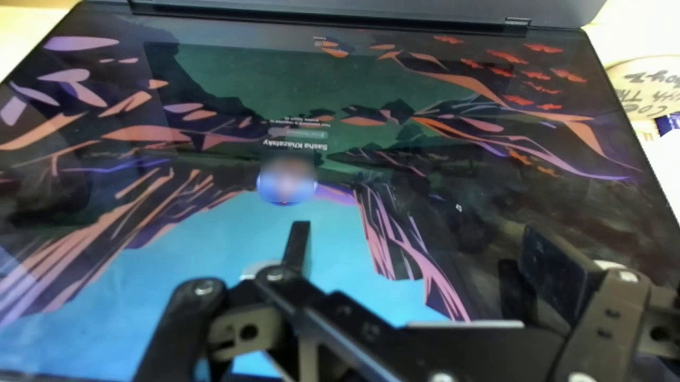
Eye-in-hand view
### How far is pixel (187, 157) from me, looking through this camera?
187 mm.

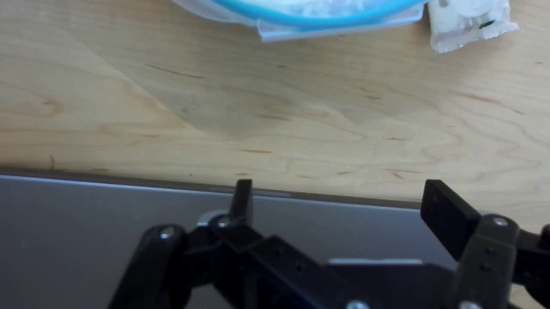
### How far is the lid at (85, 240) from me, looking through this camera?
206 mm.

